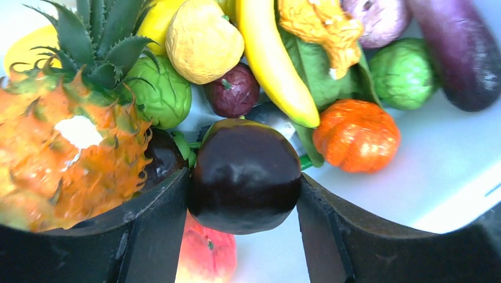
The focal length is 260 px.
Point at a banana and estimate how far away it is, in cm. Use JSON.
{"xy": [284, 86], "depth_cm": 21.8}
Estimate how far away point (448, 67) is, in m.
0.21
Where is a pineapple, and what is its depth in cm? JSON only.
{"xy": [75, 134], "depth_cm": 13.9}
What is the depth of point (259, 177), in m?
0.11
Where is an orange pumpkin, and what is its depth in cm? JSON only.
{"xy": [357, 132], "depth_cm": 21.8}
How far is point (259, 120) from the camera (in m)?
0.26
